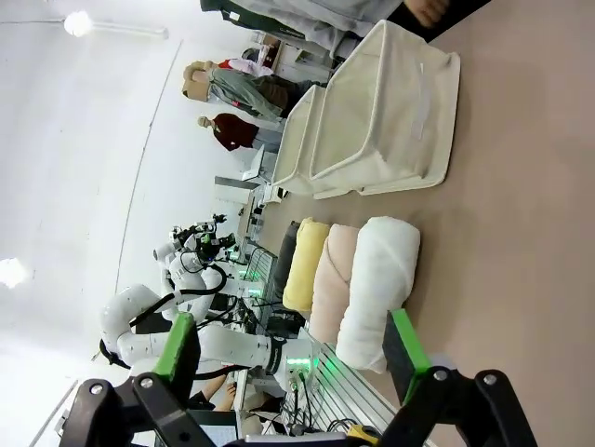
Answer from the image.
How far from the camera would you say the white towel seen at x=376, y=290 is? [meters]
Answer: About 0.44 m
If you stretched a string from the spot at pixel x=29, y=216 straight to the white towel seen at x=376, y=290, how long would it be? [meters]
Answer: About 5.05 m
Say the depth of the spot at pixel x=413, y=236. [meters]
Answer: About 0.44 m
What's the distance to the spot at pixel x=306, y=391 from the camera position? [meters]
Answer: About 1.01 m
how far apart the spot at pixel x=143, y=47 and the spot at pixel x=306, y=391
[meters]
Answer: About 5.20 m
